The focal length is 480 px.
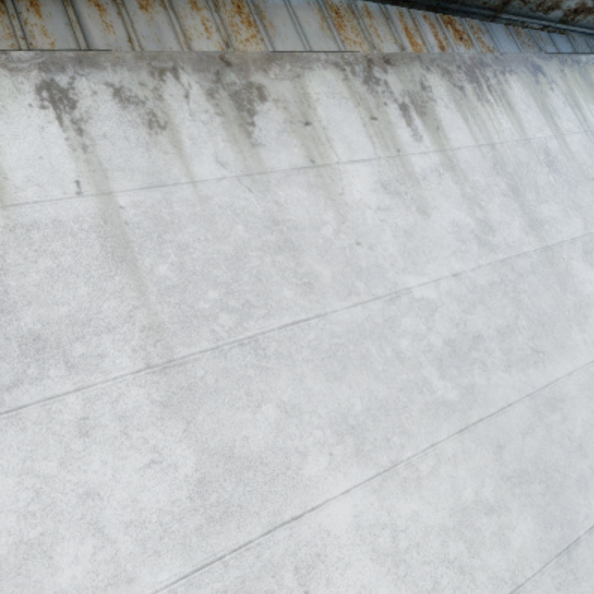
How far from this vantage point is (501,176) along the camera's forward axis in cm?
579

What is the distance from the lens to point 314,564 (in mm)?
3267

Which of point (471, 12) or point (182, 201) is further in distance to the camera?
point (471, 12)

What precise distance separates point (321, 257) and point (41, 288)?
2241 mm

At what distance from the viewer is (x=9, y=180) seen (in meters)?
3.42

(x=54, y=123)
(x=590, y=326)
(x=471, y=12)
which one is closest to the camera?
(x=54, y=123)

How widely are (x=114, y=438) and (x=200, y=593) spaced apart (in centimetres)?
113

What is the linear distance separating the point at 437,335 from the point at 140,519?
9.80 feet

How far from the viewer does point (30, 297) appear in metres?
3.18

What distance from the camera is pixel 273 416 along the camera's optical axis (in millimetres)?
3559

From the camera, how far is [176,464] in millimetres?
3151

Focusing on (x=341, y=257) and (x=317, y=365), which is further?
(x=341, y=257)

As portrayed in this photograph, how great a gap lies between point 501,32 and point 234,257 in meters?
5.54

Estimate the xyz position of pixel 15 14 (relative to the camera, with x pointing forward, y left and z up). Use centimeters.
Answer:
(394, 223, 222)

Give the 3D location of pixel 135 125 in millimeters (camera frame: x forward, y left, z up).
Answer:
(4016, 1321, 1383)

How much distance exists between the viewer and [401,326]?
4373 millimetres

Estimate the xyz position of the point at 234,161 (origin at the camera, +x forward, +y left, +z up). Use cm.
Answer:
(429, 55, 117)

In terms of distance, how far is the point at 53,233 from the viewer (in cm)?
341

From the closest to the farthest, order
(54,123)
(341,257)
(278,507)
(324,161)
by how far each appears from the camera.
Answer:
(278,507)
(54,123)
(341,257)
(324,161)

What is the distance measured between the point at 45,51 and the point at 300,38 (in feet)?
8.25

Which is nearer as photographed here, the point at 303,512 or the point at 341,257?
the point at 303,512

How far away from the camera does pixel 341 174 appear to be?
15.6 feet

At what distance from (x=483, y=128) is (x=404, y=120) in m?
1.21
